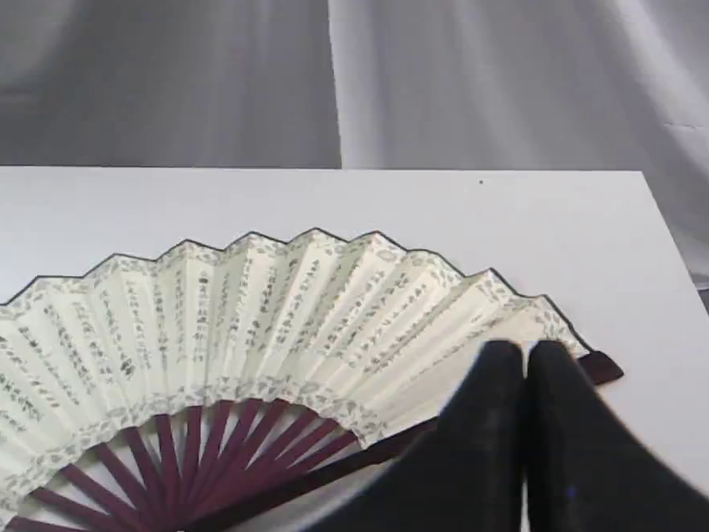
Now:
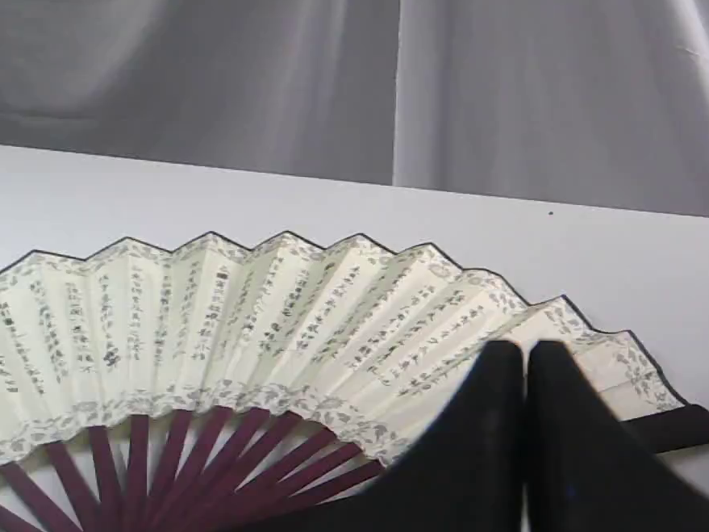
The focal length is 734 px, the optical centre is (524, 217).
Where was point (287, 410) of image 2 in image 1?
[276, 397]
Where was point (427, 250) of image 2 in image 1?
[375, 239]
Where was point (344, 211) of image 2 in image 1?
[298, 201]
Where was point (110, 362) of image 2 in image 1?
[126, 371]
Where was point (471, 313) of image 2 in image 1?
[416, 292]
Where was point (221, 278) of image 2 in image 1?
[203, 282]
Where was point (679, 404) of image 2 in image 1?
[586, 351]
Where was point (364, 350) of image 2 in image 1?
[332, 338]
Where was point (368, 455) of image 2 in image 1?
[343, 427]
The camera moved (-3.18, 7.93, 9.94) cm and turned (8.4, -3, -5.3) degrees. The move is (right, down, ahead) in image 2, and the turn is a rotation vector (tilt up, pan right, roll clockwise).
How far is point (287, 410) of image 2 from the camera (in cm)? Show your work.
Same point in image 1: (276, 397)
Lens distortion: small
Without the rotation = (276, 397) rotated by (-8.4, 3, 5.3) degrees = (287, 489)
Parallax in y = 489 - 410 = 79 px
Pixels from centre = 489 - 217 = 272 px
Depth = (focal length * move down - pixels from centre * move ahead) / parallax = (734 * 7.93 - 272 * 9.94) / 79 = (5820.62 - 2703.68) / 79 = 3116.94 / 79 = 39.5 cm
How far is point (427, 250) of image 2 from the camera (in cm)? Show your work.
Same point in image 1: (375, 239)
Lens distortion: small
Without the rotation = (375, 239) rotated by (-8.4, 3, 5.3) degrees = (406, 335)
Parallax in y = 335 - 250 = 85 px
Pixels from centre = 335 - 217 = 118 px
Depth = (focal length * move down - pixels from centre * move ahead) / parallax = (734 * 7.93 - 118 * 9.94) / 85 = (5820.62 - 1172.92) / 85 = 4647.7 / 85 = 54.7 cm
